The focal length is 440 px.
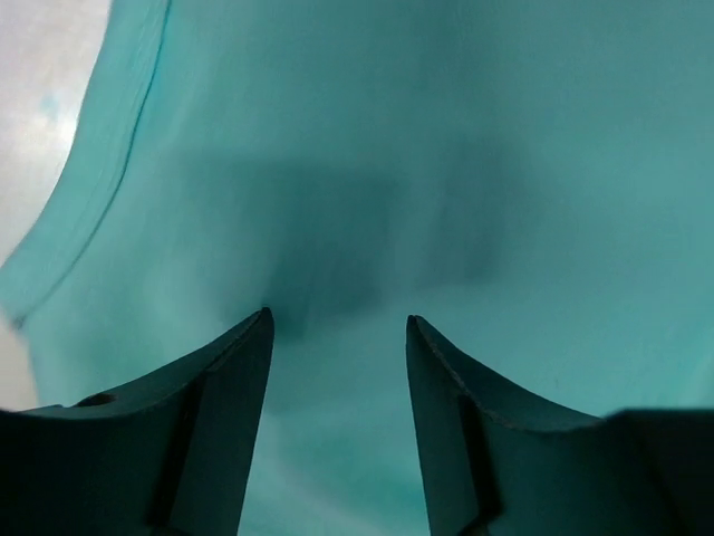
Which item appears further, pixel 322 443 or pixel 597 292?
pixel 322 443

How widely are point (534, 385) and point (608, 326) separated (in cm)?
4.3

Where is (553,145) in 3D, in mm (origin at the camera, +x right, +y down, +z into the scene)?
(64, -41, 141)

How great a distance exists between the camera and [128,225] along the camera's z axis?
136 millimetres

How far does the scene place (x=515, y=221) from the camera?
153 millimetres

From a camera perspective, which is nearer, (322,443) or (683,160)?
(683,160)

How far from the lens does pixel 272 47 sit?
11.5 centimetres

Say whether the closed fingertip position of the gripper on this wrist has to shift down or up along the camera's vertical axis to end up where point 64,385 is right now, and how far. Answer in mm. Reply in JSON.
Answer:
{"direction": "down", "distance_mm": 27}

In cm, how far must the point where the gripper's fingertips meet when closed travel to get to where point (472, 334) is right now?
6.4

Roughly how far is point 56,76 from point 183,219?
0.159ft

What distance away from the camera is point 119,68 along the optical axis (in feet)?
0.37

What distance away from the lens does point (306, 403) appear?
191 mm

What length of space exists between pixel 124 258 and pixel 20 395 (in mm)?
81

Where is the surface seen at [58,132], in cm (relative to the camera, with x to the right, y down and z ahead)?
(-8.2, -3.8, 11.9)

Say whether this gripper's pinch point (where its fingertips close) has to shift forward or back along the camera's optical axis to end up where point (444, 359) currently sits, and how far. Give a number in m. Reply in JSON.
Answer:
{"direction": "back", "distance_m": 0.049}

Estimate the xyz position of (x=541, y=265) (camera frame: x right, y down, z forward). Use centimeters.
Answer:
(7.1, -0.2, 16.5)

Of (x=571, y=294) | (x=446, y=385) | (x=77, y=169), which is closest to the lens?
(x=446, y=385)

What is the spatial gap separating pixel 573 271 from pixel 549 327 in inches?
1.11

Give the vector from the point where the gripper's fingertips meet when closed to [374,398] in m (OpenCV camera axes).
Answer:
(0.014, 0.039, 0.045)

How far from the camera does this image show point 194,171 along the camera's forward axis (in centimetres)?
13.0

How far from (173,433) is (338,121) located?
3.64 inches

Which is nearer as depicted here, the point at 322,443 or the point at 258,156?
the point at 258,156

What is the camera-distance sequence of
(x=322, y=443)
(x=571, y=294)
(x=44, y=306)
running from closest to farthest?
(x=44, y=306)
(x=571, y=294)
(x=322, y=443)

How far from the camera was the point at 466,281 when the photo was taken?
0.16 m

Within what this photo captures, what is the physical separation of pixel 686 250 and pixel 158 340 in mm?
210

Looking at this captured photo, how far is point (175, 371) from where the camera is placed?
0.303ft

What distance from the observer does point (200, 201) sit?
0.443ft
